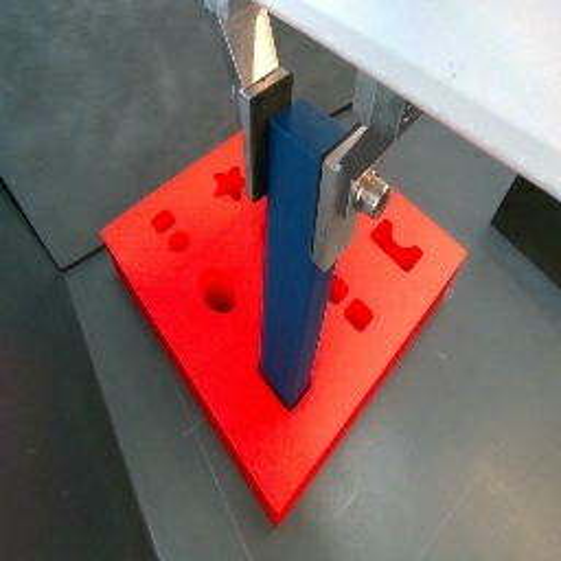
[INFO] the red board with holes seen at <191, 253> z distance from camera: 29 cm
